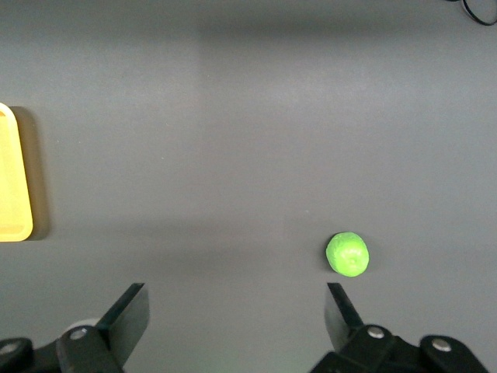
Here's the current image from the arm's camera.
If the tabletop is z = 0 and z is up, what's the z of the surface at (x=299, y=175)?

It's 0.0 cm up.

